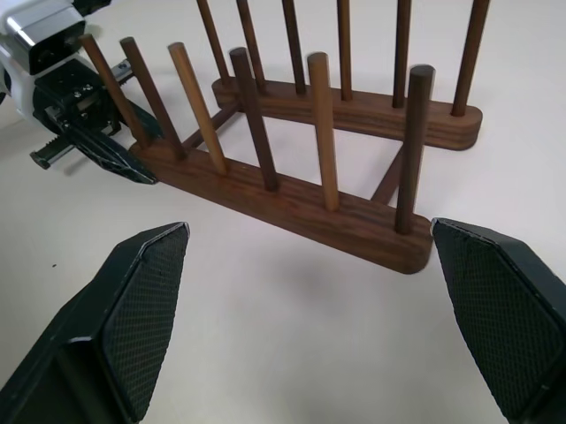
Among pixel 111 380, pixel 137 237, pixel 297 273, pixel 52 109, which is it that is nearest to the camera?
pixel 111 380

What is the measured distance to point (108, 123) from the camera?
292 mm

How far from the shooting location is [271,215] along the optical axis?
20.6cm

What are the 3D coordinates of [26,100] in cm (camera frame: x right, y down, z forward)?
(-18.4, -8.2, 25.3)

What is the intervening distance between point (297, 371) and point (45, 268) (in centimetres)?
18.5

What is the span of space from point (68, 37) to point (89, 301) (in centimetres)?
24.2

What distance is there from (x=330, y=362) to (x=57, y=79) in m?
0.260

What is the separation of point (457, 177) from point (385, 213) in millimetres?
74

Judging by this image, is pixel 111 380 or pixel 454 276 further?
pixel 454 276

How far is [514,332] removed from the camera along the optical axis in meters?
0.068

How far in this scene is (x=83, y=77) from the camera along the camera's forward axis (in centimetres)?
25.6

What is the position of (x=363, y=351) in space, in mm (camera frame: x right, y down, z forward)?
(38, 63, 157)

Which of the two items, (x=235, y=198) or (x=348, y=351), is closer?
(x=348, y=351)

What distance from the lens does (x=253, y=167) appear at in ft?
0.726

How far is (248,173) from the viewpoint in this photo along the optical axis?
218 mm

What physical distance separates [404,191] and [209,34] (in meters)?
0.215

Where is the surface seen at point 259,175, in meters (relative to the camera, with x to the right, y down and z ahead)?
(-0.012, -0.022, 0.215)

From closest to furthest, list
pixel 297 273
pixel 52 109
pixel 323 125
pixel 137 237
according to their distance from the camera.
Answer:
pixel 137 237 → pixel 323 125 → pixel 297 273 → pixel 52 109

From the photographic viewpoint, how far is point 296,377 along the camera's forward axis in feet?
0.511

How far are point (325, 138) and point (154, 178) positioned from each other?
159 mm

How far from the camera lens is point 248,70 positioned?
156 mm

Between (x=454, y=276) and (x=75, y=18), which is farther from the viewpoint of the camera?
(x=75, y=18)

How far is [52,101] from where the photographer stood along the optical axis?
24.5 centimetres
